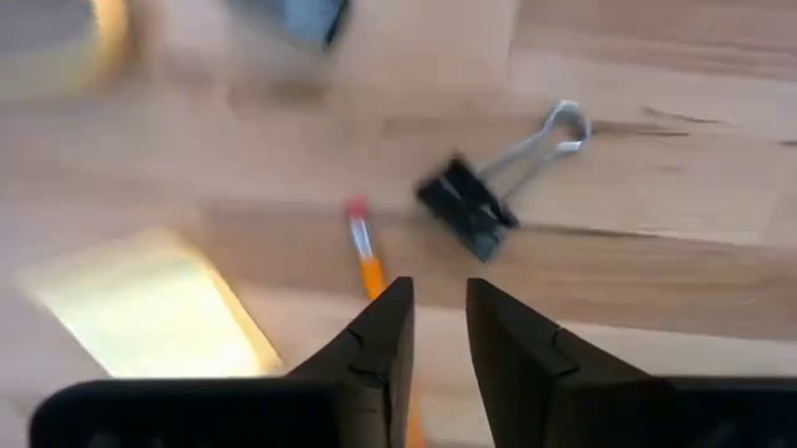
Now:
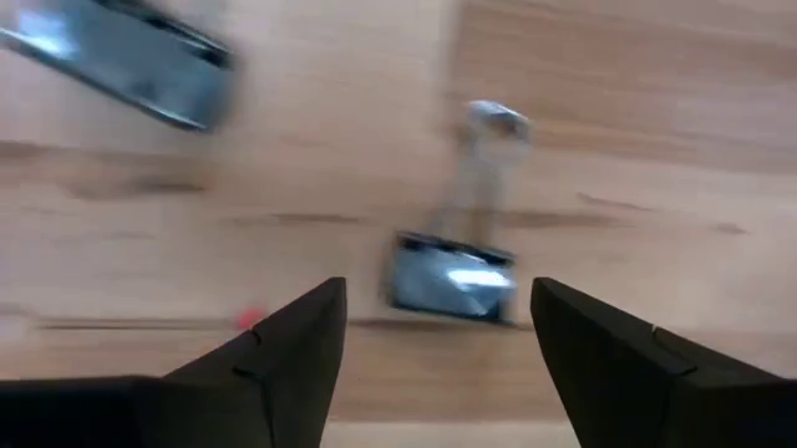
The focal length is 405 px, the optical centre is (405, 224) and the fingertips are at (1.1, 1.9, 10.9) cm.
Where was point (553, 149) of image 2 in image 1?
[619, 67]
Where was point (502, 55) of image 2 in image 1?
out of view
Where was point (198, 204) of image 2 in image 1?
[319, 114]
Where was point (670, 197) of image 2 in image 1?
[739, 111]
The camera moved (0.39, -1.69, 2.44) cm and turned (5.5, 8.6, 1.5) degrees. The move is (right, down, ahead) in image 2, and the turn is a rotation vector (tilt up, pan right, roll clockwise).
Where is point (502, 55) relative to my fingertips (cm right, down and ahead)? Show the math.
In image 1: out of view, so can't triangulate
Estimated depth ≈ 9.3 cm
Right of the camera = (x − centre x) × depth / focal length = (502 − 405) × 9.3 / 405 = 2.2 cm
Down from the camera = (y − centre y) × depth / focal length = (55 − 224) × 9.3 / 405 = -3.9 cm
From the fingertips = (right, down, depth) − fingertips = (2.2, -3.9, 9.3) − (1.1, 1.9, 10.9) = (1.1, -5.8, -1.6) cm
Between the fingers? no
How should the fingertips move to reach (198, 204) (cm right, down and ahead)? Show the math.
In image 1: (319, 114)
Lens distortion: small
Corrected for the turn = (319, 114) rotated by (-5.5, -8.6, -1.5) degrees = (253, 154)
Shift in x = 253 − 198 = 55 px
Pixels from centre = 253 − 405 = -152 px
Depth = (focal length × move right − pixels from centre × move ahead) / shift = (405 × 0.39 − (-152) × 2.44) / 55 = (157.95 − (-370.88)) / 55 = 528.83 / 55 = 9.6 cm
Right of the camera = (x − centre x) × depth / focal length = (198 − 405) × 9.6 / 405 = -4.9 cm
Down from the camera = (y − centre y) × depth / focal length = (204 − 224) × 9.6 / 405 = -0.5 cm
From the fingertips = (right, down, depth) − fingertips = (-4.9, -0.5, 9.6) − (1.1, 1.9, 10.9) = (-6.0, -2.4, -1.3) cm
Between the fingers? no
